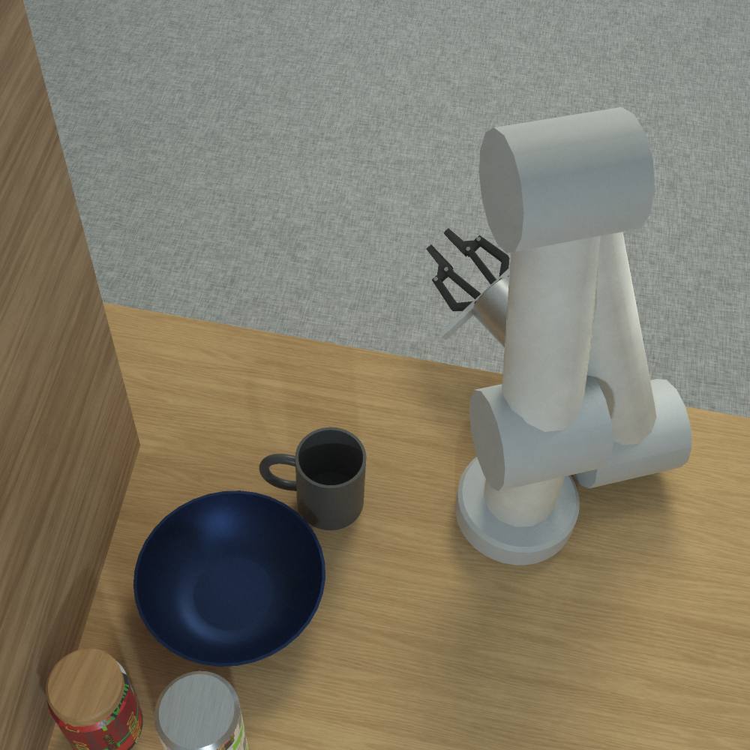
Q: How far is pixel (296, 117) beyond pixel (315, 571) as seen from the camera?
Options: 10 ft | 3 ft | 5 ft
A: 5 ft
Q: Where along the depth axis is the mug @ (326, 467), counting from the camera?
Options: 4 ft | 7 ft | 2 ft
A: 4 ft
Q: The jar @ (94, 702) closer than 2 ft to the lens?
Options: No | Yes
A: No
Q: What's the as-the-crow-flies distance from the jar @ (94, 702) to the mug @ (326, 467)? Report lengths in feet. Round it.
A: 1 ft
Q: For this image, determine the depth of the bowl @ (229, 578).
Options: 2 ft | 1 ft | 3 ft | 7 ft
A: 3 ft
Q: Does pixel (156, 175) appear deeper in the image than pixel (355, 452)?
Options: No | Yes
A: Yes
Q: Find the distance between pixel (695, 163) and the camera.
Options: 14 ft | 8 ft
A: 8 ft
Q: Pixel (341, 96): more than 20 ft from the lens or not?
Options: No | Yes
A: No
